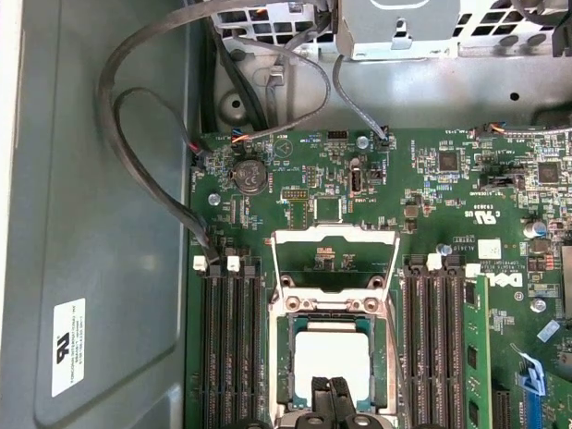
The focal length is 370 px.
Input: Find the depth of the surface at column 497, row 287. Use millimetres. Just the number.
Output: 217
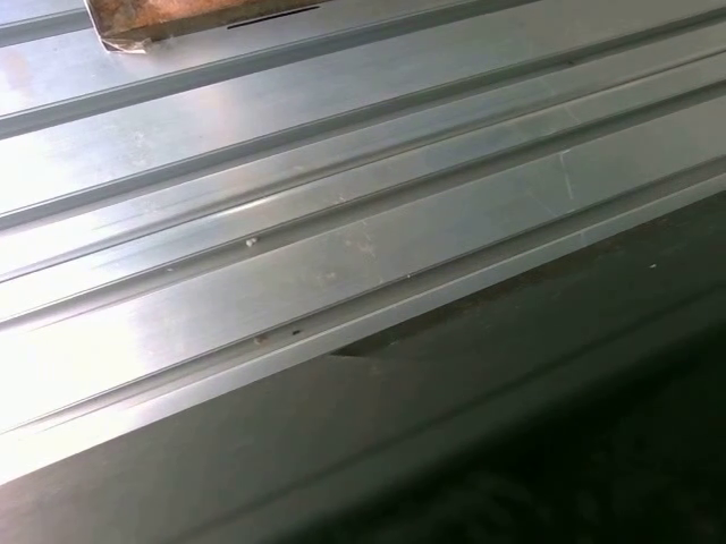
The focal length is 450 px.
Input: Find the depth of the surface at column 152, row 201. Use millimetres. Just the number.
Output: 188
